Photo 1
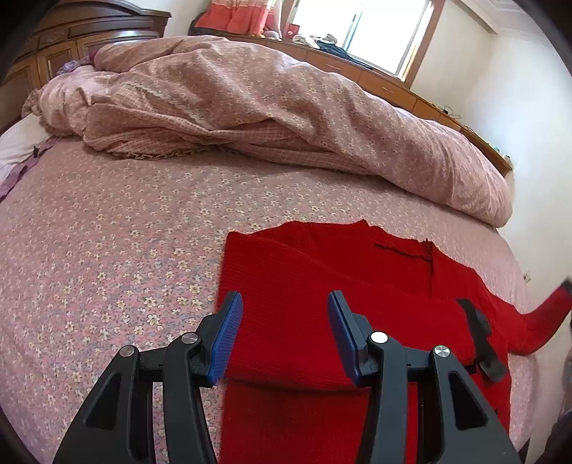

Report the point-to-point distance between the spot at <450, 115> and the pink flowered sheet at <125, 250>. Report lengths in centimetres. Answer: 273.2cm
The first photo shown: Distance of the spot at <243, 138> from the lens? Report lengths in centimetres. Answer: 31.9cm
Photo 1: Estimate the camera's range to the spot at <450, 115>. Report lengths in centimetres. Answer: 156.5cm
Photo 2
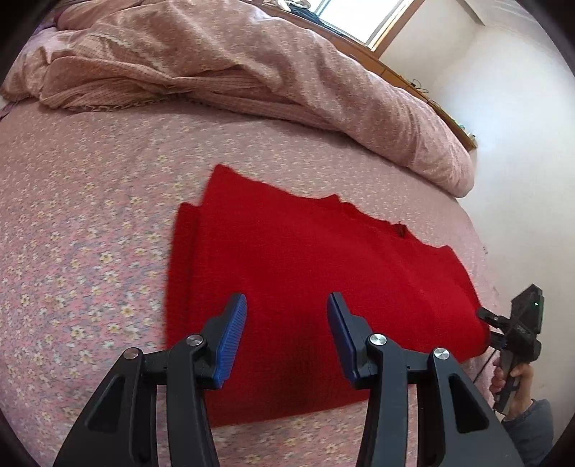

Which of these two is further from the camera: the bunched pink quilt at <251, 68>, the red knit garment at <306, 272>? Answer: the bunched pink quilt
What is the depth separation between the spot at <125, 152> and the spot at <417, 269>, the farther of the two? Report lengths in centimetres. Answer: 7.4cm
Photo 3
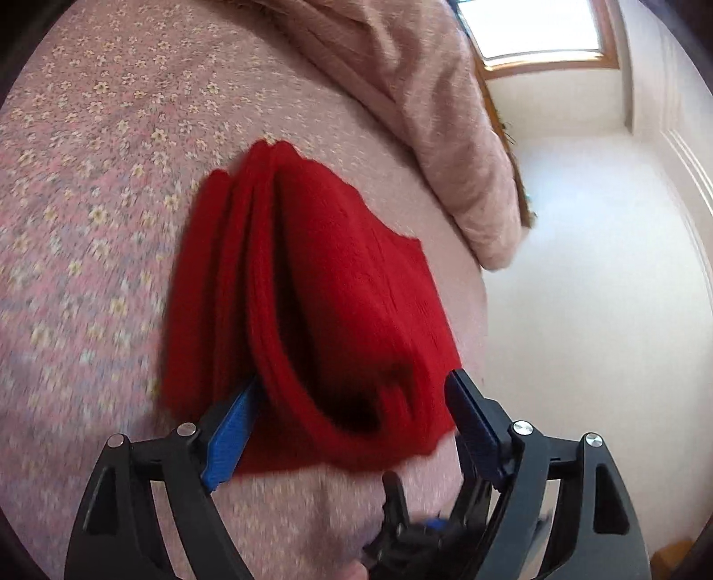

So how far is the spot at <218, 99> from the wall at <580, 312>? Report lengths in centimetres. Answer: 213.9cm
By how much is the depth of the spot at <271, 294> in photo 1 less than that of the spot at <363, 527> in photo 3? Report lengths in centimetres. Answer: 4.4cm
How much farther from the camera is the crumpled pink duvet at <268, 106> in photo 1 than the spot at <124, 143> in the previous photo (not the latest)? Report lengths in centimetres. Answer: 9.8cm
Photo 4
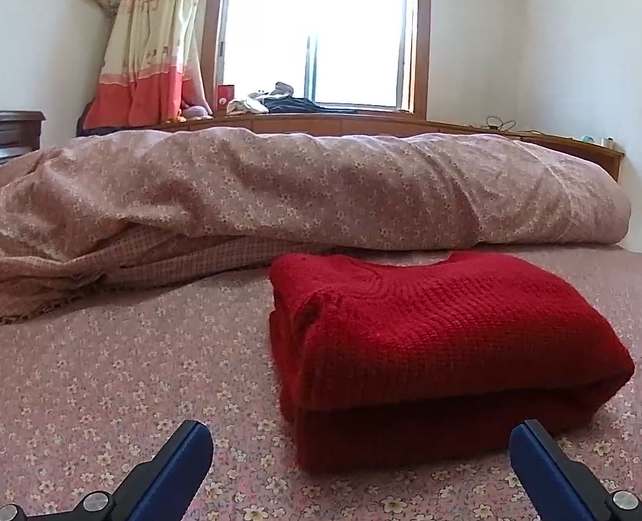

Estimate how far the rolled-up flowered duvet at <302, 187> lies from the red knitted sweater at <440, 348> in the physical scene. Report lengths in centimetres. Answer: 31.5cm
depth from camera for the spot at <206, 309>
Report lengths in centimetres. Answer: 36.1cm
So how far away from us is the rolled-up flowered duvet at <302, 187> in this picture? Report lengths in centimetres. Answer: 43.4cm
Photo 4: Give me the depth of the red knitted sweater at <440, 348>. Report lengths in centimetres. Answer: 15.6cm
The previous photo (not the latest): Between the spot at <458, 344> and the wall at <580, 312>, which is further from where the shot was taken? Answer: the wall at <580, 312>
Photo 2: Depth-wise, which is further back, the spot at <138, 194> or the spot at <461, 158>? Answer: the spot at <461, 158>
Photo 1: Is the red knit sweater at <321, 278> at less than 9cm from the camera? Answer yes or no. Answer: no
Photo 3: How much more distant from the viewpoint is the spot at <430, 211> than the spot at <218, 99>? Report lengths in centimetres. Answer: 35.5cm
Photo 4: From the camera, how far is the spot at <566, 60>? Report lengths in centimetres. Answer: 179.7cm
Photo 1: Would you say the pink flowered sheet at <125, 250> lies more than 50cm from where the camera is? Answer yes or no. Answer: no
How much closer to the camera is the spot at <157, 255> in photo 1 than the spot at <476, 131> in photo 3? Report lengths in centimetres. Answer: 14.2cm
